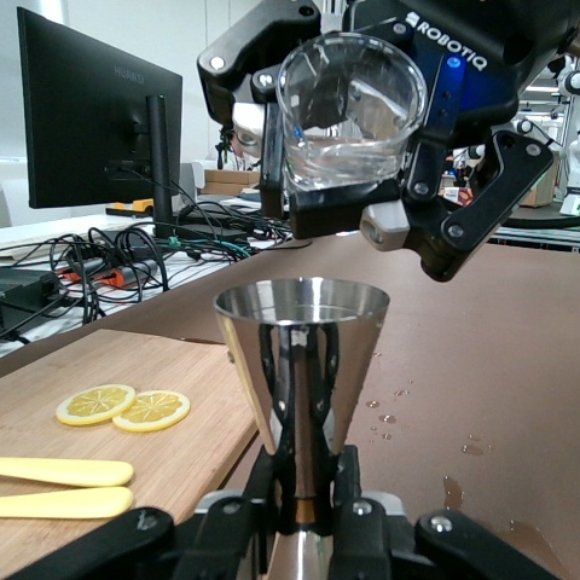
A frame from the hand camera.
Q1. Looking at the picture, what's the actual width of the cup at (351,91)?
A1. Around 5.5 centimeters

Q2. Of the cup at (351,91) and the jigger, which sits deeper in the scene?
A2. The cup

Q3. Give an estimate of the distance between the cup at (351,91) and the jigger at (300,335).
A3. Around 11.8 centimeters

